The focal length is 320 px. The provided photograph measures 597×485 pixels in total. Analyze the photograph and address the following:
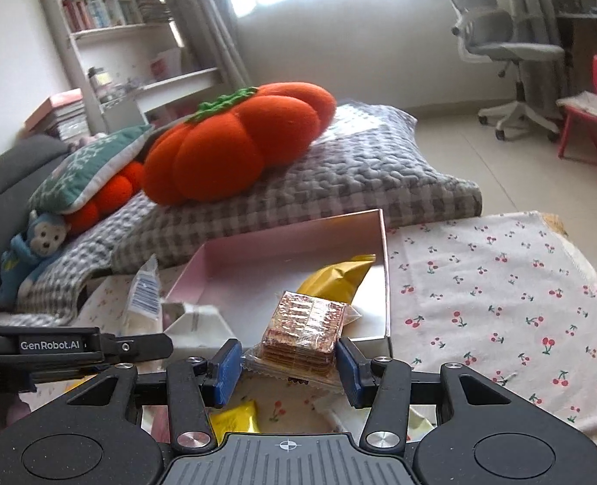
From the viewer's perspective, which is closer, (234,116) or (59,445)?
(59,445)

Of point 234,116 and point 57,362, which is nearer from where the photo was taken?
point 57,362

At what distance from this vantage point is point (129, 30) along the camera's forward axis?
5.064 ft

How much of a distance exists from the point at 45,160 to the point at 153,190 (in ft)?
2.782

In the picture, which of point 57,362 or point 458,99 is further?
point 458,99

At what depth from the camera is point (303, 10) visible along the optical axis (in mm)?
1766

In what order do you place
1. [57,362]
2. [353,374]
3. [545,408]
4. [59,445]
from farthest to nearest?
1. [545,408]
2. [57,362]
3. [353,374]
4. [59,445]

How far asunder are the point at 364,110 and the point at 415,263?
545 mm

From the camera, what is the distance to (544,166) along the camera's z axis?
107.3 centimetres

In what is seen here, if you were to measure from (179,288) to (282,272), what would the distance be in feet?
0.436

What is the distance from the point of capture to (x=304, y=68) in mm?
1991

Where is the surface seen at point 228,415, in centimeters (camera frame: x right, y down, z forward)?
(-5.6, 13.8, 22.8)

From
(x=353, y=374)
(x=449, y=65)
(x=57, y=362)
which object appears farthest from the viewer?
(x=449, y=65)

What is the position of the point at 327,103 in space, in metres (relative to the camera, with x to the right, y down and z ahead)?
(0.050, -0.239, 0.516)

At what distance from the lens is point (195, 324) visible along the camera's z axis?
305 mm

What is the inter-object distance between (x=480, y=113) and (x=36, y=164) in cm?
225.1

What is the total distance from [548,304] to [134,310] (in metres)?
0.356

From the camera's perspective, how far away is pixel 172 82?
4.837ft

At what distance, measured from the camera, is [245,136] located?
0.439 m

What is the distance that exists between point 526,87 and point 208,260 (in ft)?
6.441

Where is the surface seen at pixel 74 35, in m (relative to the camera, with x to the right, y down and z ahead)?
(-1.167, -1.142, 1.135)

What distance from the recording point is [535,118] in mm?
1300

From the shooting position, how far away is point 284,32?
1.872 m
